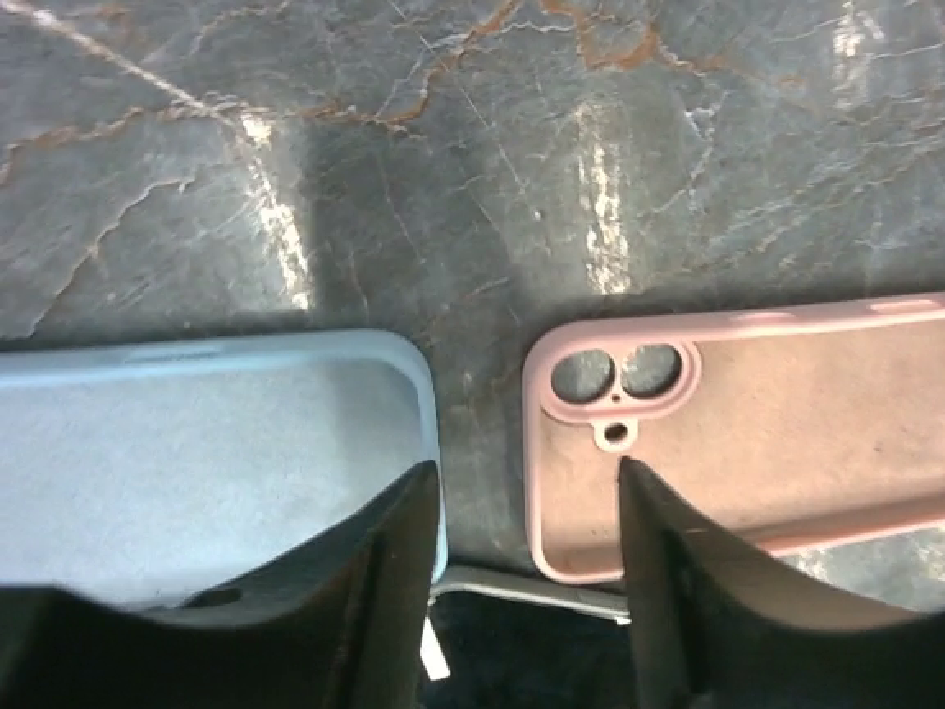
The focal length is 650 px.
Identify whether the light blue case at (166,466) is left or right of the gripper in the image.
left
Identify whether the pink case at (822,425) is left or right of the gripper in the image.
right
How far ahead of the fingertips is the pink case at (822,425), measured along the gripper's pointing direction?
~2.9 cm
